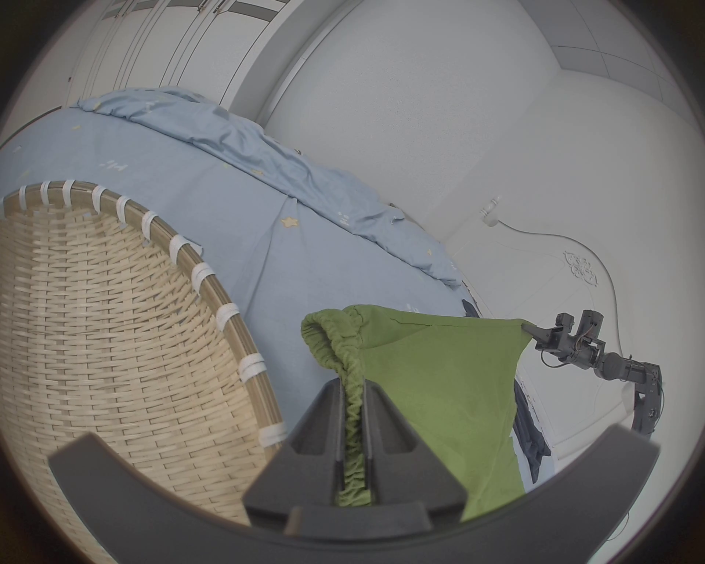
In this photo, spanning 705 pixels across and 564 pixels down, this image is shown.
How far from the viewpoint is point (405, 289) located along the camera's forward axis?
0.44m

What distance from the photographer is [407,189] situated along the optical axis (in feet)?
4.82

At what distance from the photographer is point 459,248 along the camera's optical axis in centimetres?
119.5

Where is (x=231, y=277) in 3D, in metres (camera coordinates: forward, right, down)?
(0.175, -0.124, -0.005)

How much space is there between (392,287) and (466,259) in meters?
0.99

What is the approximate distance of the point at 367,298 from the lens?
0.31m

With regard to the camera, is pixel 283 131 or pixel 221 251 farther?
pixel 283 131

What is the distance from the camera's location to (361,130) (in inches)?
44.24

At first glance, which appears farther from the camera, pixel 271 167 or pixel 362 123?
pixel 362 123

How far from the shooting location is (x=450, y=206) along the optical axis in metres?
1.46

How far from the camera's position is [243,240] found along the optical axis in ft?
0.72

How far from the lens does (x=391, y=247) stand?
55.4cm

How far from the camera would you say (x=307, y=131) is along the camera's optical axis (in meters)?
1.08

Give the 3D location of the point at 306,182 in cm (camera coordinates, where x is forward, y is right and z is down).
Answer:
(42.3, -11.1, -24.2)

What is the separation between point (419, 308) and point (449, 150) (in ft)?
5.10

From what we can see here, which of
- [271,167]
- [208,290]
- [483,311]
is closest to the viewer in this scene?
[208,290]

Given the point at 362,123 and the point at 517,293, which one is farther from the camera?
the point at 362,123

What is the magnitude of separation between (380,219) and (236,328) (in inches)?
21.14

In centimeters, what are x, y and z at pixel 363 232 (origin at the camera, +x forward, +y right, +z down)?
(49.2, 3.0, -13.2)

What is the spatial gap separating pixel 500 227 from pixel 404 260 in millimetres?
889

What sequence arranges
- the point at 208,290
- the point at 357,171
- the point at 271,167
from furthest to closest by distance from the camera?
the point at 357,171, the point at 271,167, the point at 208,290

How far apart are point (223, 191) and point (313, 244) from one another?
7.04 inches

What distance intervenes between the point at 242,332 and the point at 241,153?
0.46 meters
